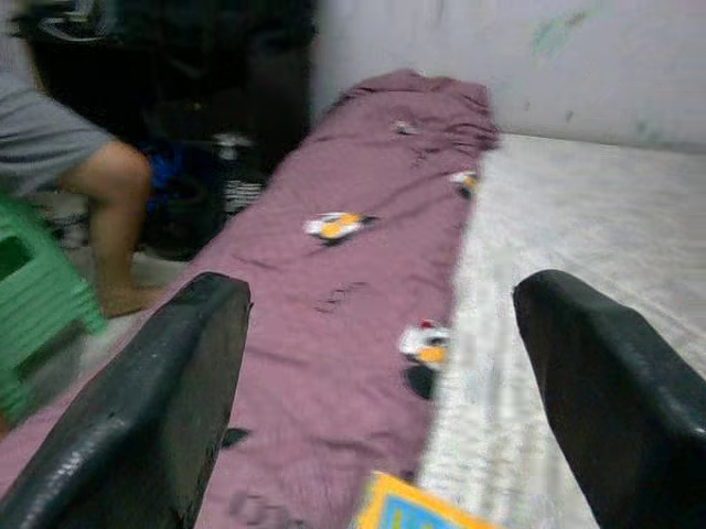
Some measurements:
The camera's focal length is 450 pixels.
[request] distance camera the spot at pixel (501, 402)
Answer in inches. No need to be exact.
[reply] 21 in
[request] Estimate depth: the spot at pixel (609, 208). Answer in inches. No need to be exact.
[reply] 36 in
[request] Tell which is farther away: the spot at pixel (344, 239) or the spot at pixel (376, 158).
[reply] The spot at pixel (376, 158)
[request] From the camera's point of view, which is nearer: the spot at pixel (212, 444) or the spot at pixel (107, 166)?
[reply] The spot at pixel (212, 444)
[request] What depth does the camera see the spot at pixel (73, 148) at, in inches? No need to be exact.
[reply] 35 in
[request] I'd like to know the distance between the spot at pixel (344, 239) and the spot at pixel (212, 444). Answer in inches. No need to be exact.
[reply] 28 in
